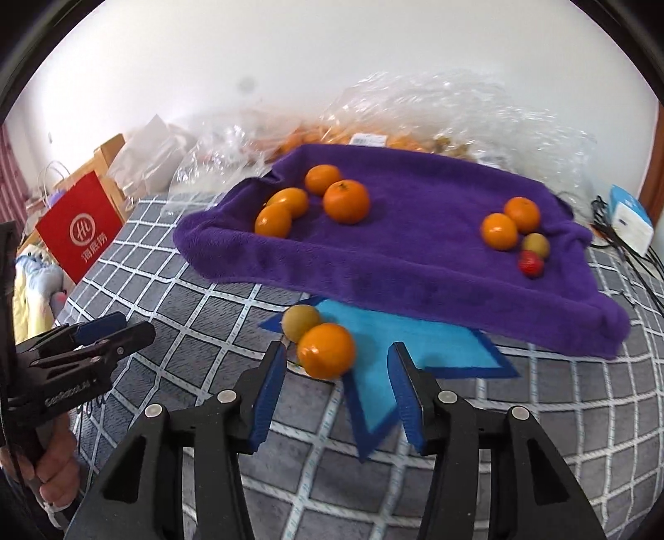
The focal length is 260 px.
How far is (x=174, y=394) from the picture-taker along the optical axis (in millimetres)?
135

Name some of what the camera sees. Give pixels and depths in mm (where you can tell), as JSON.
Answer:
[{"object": "purple towel", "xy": [415, 266], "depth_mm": 147}, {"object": "grey checked cover", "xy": [174, 299], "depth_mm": 189}, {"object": "yellowish-green fruit", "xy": [302, 322], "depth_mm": 151}, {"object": "small red fruit", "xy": [530, 264], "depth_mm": 164}, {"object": "orange", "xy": [327, 350], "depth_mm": 132}, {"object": "blue-and-white box", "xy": [631, 224]}]

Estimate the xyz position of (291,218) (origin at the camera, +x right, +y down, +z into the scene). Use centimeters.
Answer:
(-4.2, -5.9, 22.9)

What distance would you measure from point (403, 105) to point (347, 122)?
94mm

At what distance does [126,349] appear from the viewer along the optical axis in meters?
0.126

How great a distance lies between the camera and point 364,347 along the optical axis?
15.5cm

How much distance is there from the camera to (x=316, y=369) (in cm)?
13.3

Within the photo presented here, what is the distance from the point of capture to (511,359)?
0.136 meters

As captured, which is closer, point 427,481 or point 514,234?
point 427,481

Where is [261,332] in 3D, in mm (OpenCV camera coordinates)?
(-52, 34, 169)

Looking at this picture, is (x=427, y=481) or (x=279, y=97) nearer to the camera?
(x=427, y=481)

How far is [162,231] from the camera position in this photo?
0.877 feet

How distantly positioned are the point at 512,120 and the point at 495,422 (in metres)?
0.402

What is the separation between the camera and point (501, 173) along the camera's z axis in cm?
24.3

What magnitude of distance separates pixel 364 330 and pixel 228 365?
0.093 metres

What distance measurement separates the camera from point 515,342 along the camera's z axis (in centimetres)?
14.3

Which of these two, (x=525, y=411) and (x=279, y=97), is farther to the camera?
(x=279, y=97)

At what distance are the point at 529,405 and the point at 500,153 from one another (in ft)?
1.029
